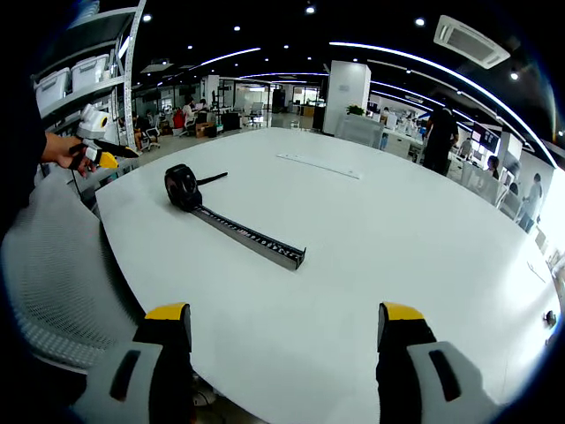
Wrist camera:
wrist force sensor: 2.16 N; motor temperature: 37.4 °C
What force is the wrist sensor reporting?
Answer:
The wrist force sensor reports 2.16 N.
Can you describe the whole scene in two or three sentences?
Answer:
A tape measure lies partly extended on a white table, with a thin white strip farther back and two gripper fingers with yellow parts in the foreground. Behind the table is a busy open office with several people, a dark ceiling and curved strips of white light. Shelves holding pale bins stand on the left.
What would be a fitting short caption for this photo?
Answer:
Tape measure on a white office table
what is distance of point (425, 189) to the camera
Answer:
Roughly 21.6 in.
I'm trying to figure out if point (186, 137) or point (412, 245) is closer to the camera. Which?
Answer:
Point (412, 245).
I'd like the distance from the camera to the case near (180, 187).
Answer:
Roughly 12.3 in.
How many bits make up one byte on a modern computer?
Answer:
One byte is made up of eight bits.
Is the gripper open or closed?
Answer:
The gripper is open, with a wide gap between its two fingers.
